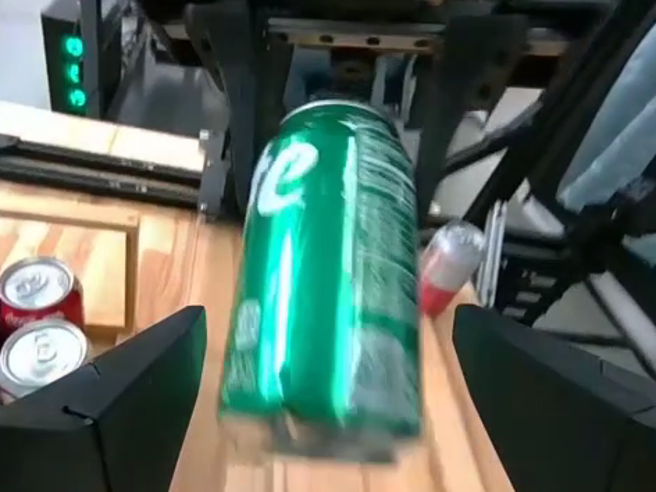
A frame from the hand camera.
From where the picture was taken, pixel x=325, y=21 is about 18.9 centimeters away.
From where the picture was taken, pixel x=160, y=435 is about 7.7 centimeters away.
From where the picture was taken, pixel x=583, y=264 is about 81.4 centimeters away.
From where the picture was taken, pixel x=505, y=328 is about 9.2 centimeters away.
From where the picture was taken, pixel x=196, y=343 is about 9.6 centimeters away.
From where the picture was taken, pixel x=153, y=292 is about 51.5 centimeters away.
